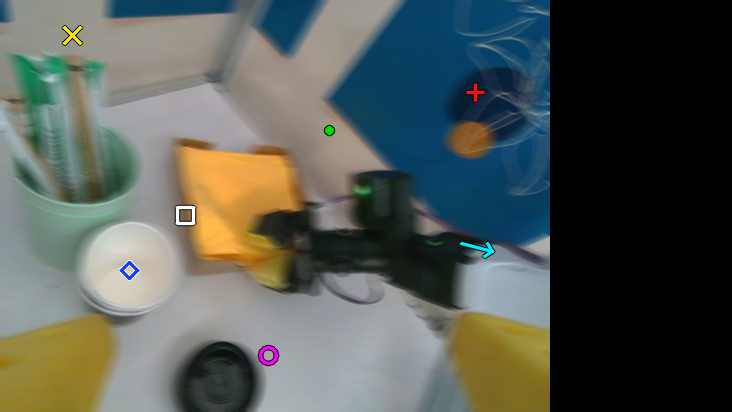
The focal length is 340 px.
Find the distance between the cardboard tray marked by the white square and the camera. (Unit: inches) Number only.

19.0

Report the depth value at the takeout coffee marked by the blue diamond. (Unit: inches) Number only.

15.6

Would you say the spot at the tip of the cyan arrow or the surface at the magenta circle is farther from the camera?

surface at the magenta circle

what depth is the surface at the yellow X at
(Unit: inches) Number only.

18.5

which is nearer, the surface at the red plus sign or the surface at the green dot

surface at the red plus sign

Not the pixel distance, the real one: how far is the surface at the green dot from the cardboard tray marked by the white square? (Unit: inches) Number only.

13.7

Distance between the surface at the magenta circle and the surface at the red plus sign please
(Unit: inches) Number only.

19.2

